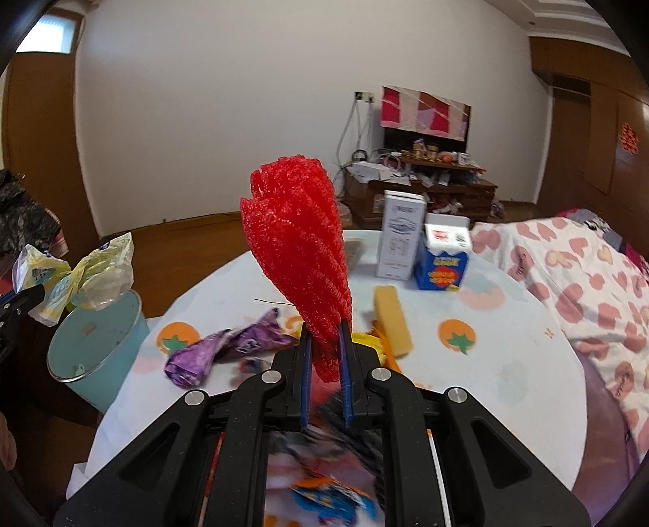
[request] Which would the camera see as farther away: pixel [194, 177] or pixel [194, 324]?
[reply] Pixel [194, 177]
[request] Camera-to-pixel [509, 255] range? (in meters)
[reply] 0.689 meters
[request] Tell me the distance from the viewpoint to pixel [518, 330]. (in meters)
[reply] 0.270 meters
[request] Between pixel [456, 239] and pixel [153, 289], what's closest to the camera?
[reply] Pixel [456, 239]
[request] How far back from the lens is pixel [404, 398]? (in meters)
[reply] 0.061 meters
